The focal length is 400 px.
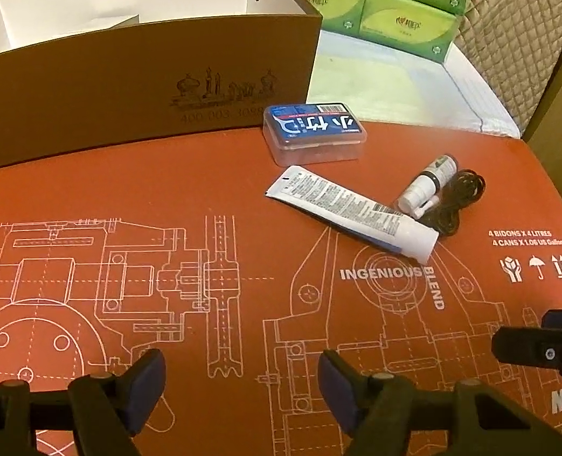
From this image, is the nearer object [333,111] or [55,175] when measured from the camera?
[55,175]

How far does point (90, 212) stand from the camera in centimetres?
29.6

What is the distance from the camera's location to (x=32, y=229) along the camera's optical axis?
0.913 ft

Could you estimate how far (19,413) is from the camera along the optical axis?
6.5cm

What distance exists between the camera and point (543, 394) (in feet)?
0.81

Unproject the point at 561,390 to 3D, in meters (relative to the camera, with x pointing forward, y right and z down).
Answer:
(0.249, 0.233, 0.124)

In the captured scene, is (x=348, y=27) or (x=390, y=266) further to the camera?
(x=348, y=27)

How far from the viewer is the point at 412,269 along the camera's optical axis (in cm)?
30.2

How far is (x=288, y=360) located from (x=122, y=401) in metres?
0.17

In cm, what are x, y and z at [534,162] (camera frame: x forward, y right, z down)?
(42.5, 31.7, -8.7)

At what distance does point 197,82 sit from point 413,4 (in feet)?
1.12

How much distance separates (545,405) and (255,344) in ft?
0.76

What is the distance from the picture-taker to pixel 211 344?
246 mm

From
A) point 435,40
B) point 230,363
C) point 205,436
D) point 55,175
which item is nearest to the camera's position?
point 205,436

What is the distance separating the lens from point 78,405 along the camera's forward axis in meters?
0.08

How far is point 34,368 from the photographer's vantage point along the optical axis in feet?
0.70

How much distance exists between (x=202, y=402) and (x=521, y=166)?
0.42 metres
